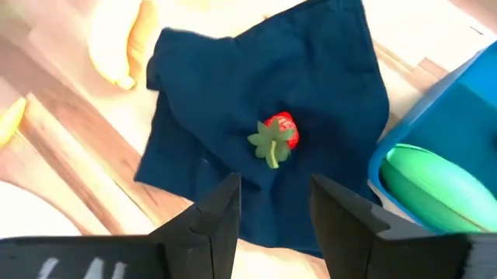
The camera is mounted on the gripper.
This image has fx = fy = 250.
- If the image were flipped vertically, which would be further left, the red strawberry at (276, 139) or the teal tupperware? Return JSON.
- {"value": "the red strawberry"}
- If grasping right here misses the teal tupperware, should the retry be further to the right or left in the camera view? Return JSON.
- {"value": "right"}
